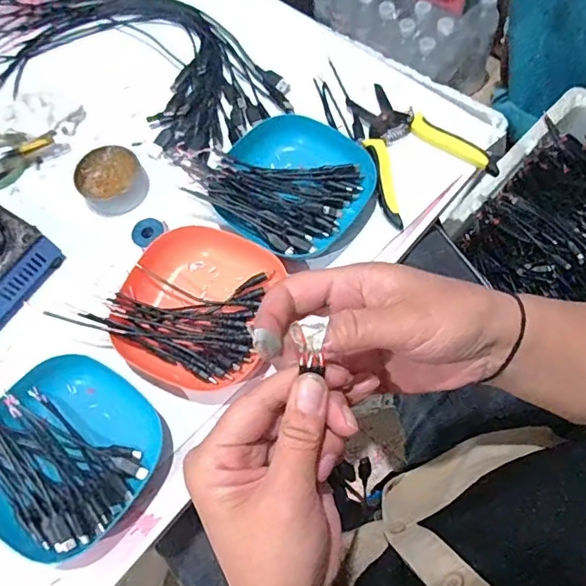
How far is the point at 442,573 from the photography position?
0.267 meters

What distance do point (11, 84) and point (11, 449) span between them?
1.334 ft

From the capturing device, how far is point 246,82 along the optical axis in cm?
55.5

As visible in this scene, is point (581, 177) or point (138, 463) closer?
point (138, 463)

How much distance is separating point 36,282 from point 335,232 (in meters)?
0.278

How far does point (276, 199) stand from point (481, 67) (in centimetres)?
81.1

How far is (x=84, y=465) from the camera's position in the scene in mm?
417

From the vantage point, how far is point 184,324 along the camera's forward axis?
453mm

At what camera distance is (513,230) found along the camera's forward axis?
2.284 ft

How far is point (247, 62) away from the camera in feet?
1.856

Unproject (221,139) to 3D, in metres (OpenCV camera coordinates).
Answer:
(-0.071, -0.156, 0.532)

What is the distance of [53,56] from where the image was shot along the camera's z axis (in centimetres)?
59.9

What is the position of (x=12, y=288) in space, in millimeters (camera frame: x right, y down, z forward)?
(-245, -3, 471)

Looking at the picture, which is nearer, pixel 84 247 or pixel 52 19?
pixel 84 247

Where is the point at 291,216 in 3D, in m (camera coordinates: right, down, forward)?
(0.000, -0.071, 0.479)

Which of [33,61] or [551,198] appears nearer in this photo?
[33,61]

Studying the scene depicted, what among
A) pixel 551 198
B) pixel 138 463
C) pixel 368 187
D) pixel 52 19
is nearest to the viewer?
pixel 138 463

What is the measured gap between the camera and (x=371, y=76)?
1.786ft

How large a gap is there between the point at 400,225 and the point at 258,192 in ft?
0.450

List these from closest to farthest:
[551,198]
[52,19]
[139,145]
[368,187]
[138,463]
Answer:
[138,463] → [368,187] → [139,145] → [52,19] → [551,198]

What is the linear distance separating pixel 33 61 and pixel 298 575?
24.12 inches

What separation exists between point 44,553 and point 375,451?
1.978 ft

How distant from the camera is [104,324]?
438 millimetres
